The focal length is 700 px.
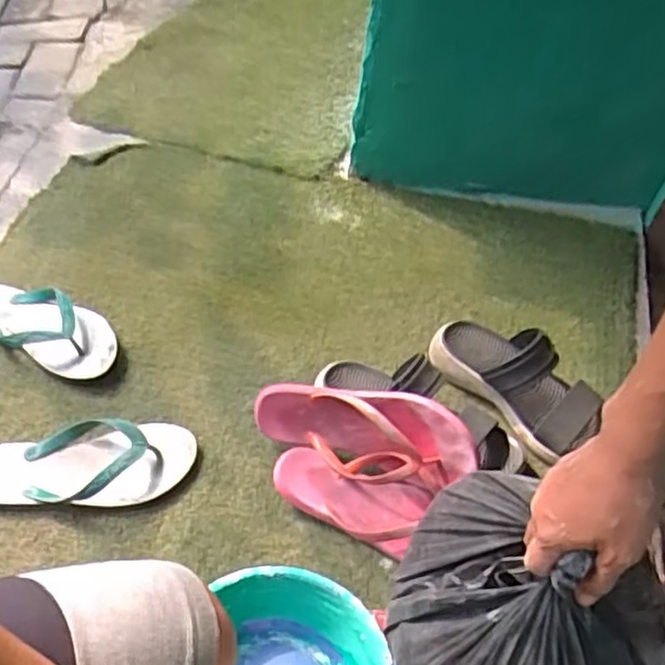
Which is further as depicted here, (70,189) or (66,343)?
(70,189)

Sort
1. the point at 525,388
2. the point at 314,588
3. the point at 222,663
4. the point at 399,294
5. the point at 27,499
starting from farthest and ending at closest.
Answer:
the point at 399,294 > the point at 525,388 > the point at 27,499 > the point at 314,588 > the point at 222,663

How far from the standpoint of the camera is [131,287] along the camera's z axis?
1.003 metres

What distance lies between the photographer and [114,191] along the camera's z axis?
1167 mm

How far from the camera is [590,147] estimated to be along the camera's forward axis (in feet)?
3.651

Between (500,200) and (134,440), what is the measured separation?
67.4 cm

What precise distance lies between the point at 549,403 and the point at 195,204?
633mm

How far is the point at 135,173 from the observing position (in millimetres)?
1198

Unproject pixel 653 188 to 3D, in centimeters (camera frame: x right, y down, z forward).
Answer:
(46.5, -20.3, 112.1)

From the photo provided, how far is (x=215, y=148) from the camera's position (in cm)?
124.5

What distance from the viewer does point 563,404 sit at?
2.669ft

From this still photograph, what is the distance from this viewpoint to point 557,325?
0.973 m

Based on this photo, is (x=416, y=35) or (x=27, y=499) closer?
(x=27, y=499)

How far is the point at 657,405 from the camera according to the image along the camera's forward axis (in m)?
0.400

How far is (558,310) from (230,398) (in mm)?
459

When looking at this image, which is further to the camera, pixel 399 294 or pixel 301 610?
pixel 399 294

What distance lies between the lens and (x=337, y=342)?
93.7 centimetres

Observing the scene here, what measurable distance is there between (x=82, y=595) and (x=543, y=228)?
0.879 metres

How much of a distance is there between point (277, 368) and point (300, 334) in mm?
62

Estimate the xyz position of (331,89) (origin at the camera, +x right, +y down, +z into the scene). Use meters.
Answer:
(-0.008, -0.446, 1.393)

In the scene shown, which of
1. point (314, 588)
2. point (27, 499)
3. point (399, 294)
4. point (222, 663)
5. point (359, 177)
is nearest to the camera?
point (222, 663)

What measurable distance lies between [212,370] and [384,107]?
48.3cm

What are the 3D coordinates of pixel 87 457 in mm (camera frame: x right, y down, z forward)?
(-284, 145, 783)
